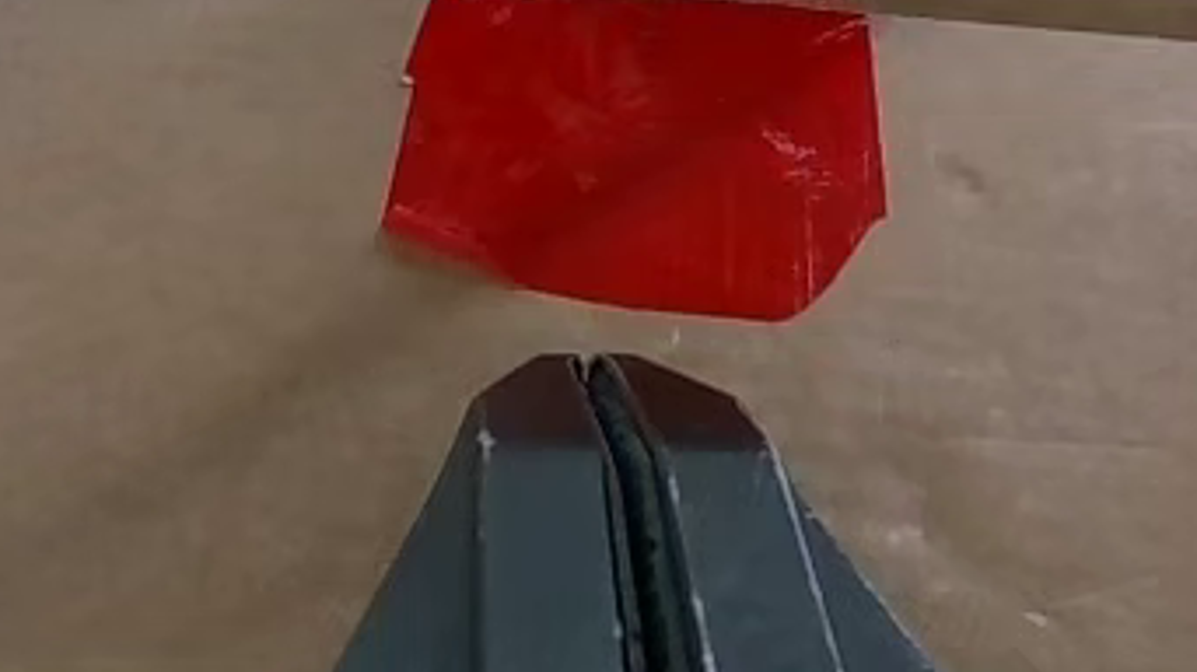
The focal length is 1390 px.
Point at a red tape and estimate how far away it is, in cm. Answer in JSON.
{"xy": [642, 148], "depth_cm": 12.6}
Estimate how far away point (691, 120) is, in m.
0.128
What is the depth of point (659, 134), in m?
0.127
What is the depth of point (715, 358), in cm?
11.0
